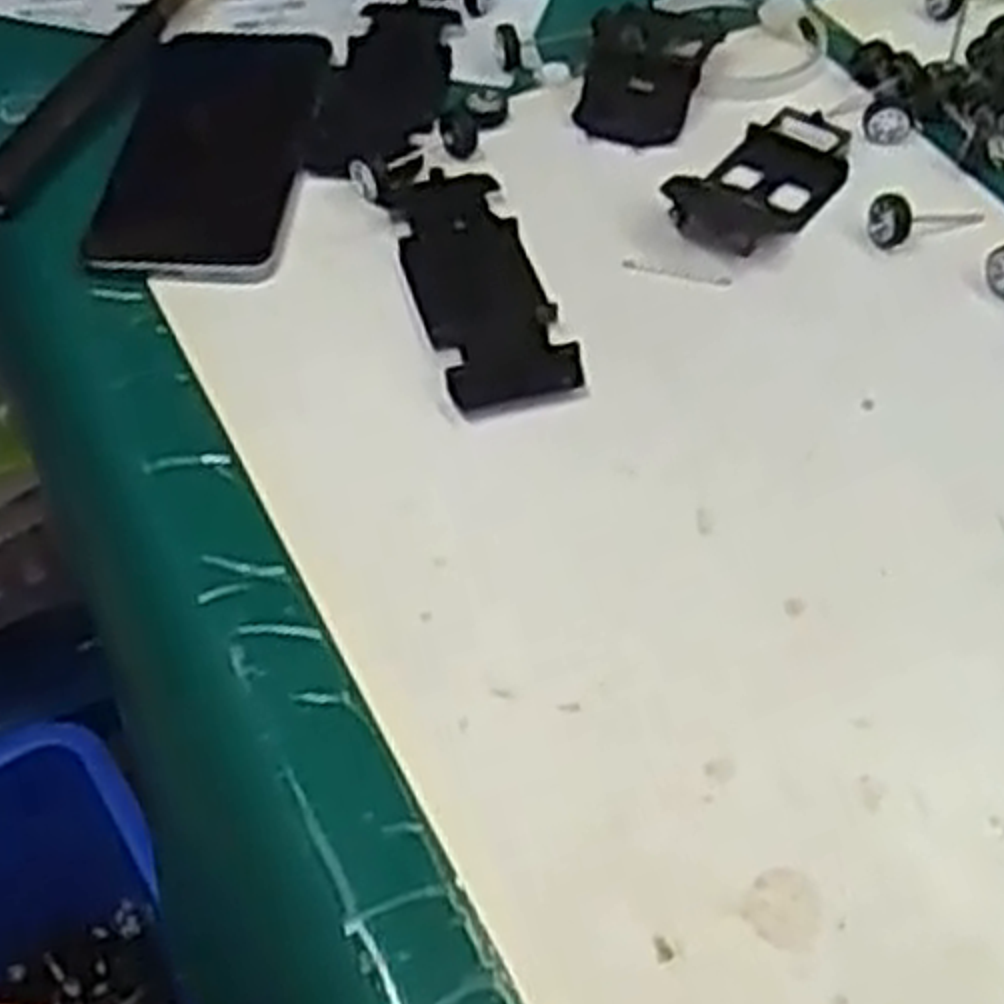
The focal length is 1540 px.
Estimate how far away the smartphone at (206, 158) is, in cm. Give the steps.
Edges: (243, 35), (171, 277)
True span across the line of sight ≈ 10.5 cm
Apparent span = sqrt((243 - 171)^2 + (277 - 35)^2) = 252 px
Distance from the camera = focal length * true span / apparent span = 1540 * 10.5 / 252 = 64.2 cm
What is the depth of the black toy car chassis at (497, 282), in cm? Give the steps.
Edges: (435, 172), (524, 409)
True span across the line of sight ≈ 9.5 cm
Apparent span = sqrt((524 - 435)^2 + (409 - 172)^2) = 253 px
Distance from the camera = focal length * true span / apparent span = 1540 * 9.5 / 253 = 57.8 cm
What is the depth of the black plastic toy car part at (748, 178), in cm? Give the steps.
Edges: (687, 240), (848, 131)
True span across the line of sight ≈ 7.8 cm
Apparent span = sqrt((848 - 687)^2 + (240 - 131)^2) = 194 px
Distance from the camera = focal length * true span / apparent span = 1540 * 7.8 / 194 = 61.9 cm
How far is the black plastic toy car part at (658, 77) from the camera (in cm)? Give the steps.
Edges: (664, 9), (634, 150)
True span across the line of sight ≈ 6.3 cm
Apparent span = sqrt((664 - 634)^2 + (150 - 9)^2) = 144 px
Distance from the camera = focal length * true span / apparent span = 1540 * 6.3 / 144 = 67.4 cm
